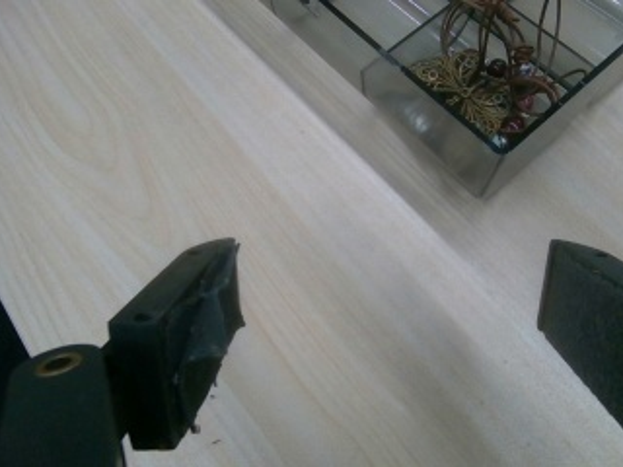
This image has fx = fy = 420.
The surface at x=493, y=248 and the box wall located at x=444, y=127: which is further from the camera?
surface at x=493, y=248
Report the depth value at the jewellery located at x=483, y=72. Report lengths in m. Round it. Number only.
0.16
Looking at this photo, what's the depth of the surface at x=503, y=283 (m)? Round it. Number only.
0.15
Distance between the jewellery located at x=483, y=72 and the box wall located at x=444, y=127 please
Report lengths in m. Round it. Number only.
0.05
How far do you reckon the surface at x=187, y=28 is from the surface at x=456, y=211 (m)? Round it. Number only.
0.15
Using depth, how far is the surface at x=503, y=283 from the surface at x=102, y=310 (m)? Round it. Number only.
0.15
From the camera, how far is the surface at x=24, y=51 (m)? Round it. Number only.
0.22
